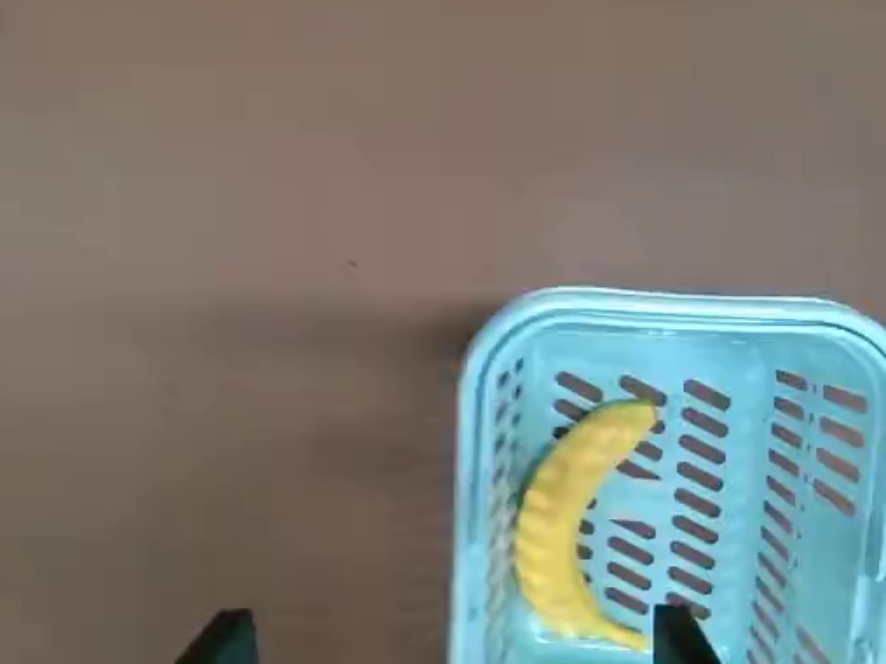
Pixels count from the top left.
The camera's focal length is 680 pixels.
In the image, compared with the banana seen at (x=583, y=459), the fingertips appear lower.
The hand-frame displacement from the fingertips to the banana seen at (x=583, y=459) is 6.2cm right, 3.0cm down and 26.9cm forward.
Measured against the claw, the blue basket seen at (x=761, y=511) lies right.
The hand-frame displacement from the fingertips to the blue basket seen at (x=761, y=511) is 17.1cm right, 6.1cm down and 25.7cm forward.
